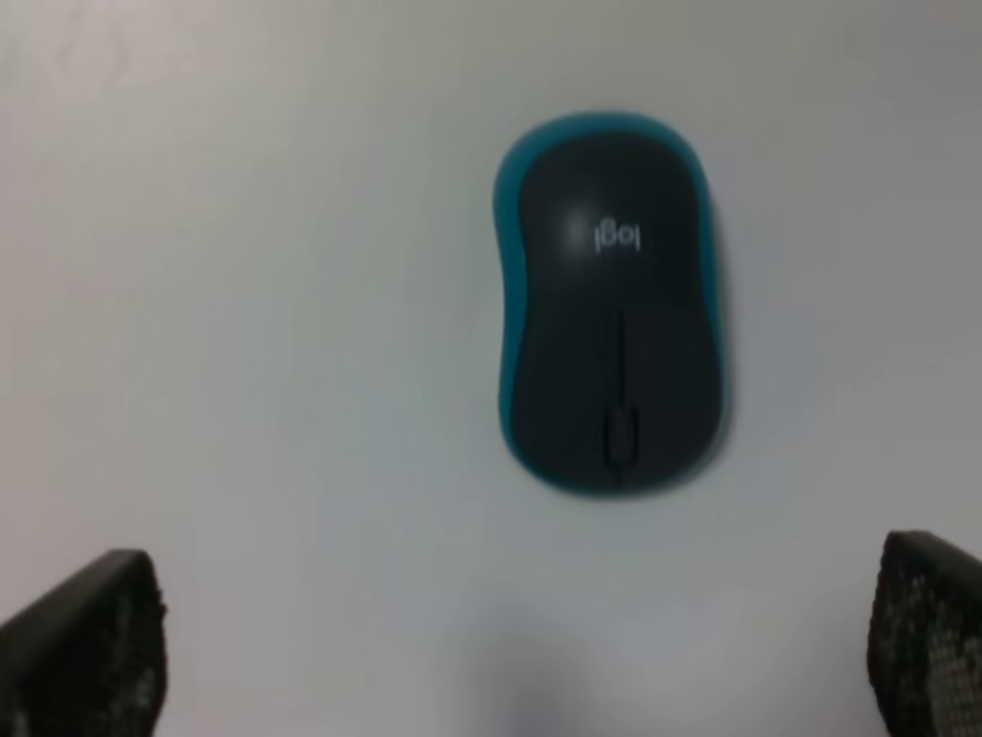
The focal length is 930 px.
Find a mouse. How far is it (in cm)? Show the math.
Pixel: (611, 300)
Edge pixels: (608, 112), (617, 496)
Apparent size = sqrt((617 - 608)**2 + (496 - 112)**2) = 384 px
Physical size ~ 9.4 cm
Distance = focal length * physical size / apparent size = 930 * 9.4 / 384 = 22.8 cm
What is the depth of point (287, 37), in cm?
25.2
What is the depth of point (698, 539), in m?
0.27
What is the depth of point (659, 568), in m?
0.27
